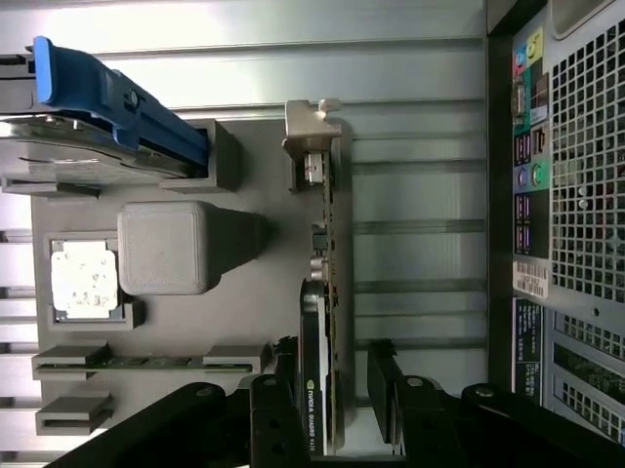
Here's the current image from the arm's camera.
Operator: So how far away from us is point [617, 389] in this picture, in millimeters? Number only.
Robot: 177
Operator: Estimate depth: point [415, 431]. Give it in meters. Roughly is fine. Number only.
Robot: 0.08
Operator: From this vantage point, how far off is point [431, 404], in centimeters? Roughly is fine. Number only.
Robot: 9
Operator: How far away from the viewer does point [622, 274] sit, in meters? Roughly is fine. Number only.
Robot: 0.15
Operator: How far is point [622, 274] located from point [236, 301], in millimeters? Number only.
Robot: 205
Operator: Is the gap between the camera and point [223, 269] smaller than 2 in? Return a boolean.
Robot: false
